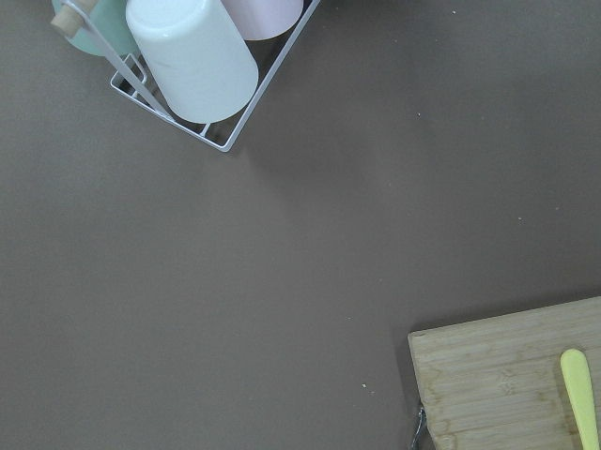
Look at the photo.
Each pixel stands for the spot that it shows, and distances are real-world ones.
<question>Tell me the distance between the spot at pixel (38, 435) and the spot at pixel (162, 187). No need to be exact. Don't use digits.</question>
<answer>two hundred forty-nine millimetres</answer>
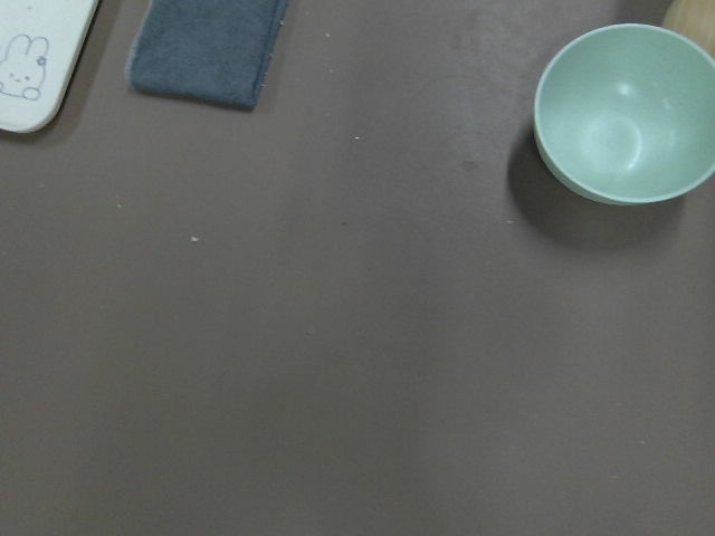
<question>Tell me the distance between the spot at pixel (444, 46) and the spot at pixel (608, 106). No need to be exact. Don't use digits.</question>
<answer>one hundred forty-two millimetres</answer>
